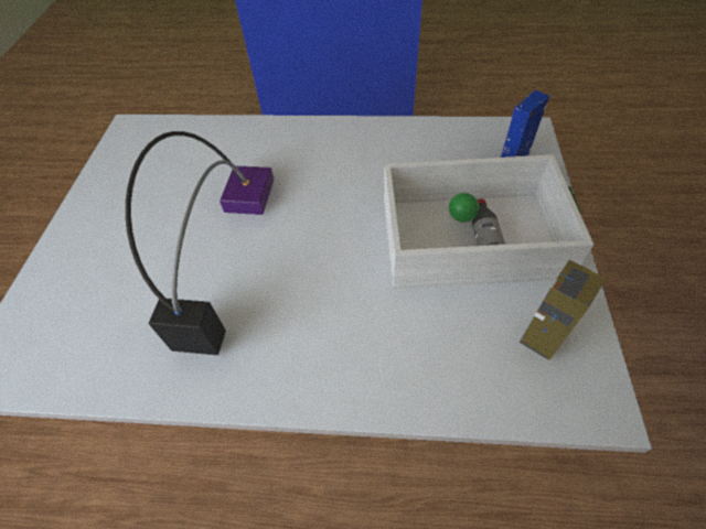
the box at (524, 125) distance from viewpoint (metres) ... 1.0
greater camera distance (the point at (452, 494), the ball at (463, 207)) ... point at (452, 494)
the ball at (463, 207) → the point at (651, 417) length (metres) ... 1.3
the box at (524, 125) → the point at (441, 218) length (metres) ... 0.3
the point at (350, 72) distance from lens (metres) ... 2.4
